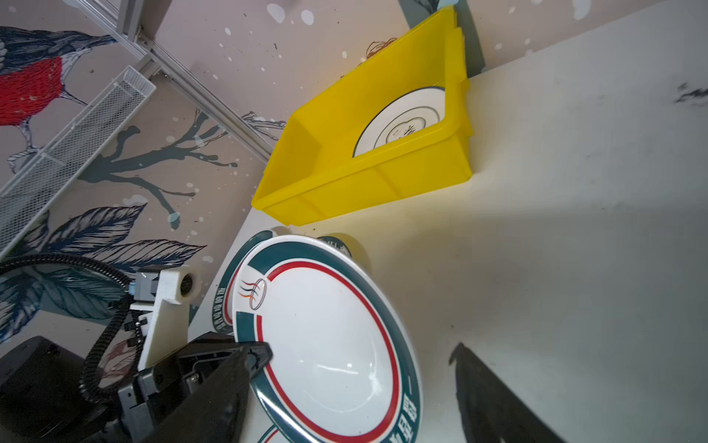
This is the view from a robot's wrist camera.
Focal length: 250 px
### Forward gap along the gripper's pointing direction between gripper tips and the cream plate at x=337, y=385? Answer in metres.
0.058 metres in the pointing direction.

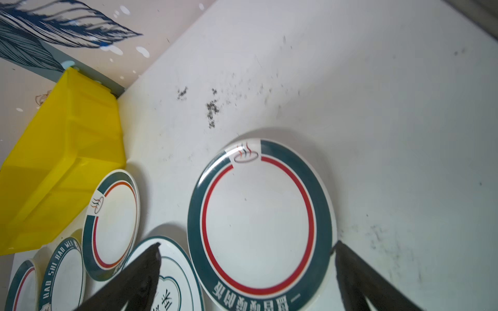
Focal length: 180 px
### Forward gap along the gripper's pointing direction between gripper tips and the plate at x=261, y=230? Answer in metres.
0.084 metres in the pointing direction.

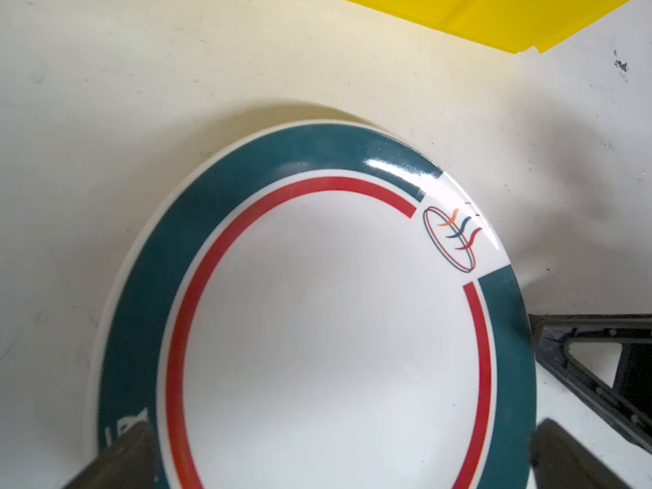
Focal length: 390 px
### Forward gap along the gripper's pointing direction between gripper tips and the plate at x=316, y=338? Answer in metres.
0.068 metres in the pointing direction.

